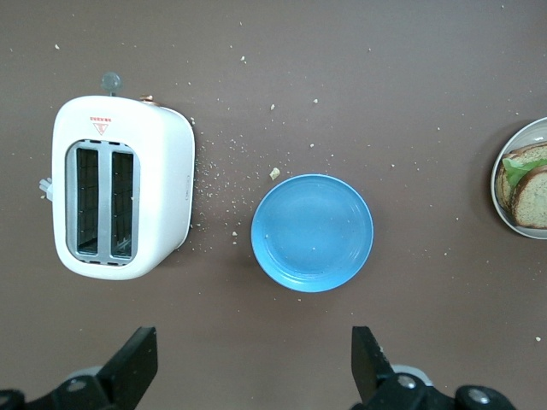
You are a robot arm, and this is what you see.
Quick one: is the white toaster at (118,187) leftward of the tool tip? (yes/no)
yes
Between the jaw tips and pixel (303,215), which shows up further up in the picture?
pixel (303,215)
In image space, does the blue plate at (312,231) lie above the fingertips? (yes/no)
yes
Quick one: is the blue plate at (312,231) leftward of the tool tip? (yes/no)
no
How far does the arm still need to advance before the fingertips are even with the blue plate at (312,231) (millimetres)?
397 mm
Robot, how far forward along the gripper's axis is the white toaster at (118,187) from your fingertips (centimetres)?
25.1 cm
